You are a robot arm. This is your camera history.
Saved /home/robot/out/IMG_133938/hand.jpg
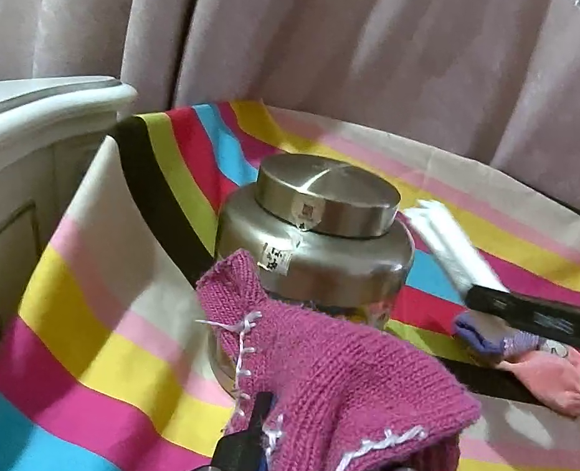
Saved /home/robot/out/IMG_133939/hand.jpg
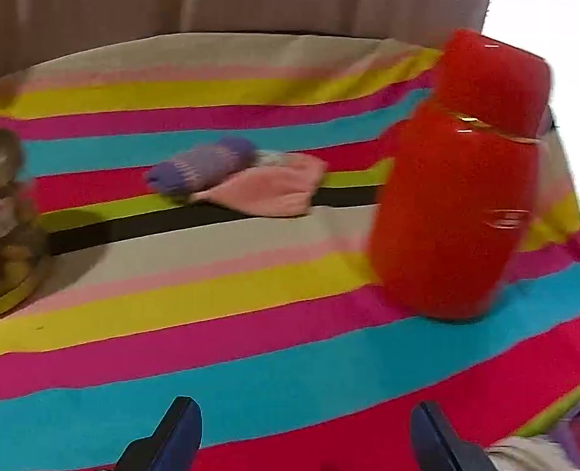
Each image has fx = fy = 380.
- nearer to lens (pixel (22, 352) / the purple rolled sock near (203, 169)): Pixel (22, 352).
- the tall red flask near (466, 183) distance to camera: 9.4 inches.
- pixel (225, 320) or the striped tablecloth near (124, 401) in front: The striped tablecloth near (124, 401).
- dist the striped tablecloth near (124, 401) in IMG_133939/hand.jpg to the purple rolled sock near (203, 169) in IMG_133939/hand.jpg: 10.5 inches.
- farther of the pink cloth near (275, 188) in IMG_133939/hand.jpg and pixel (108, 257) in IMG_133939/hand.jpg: The pink cloth near (275, 188) in IMG_133939/hand.jpg.
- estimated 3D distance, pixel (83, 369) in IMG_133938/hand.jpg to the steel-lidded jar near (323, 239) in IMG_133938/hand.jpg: 7.1 inches.
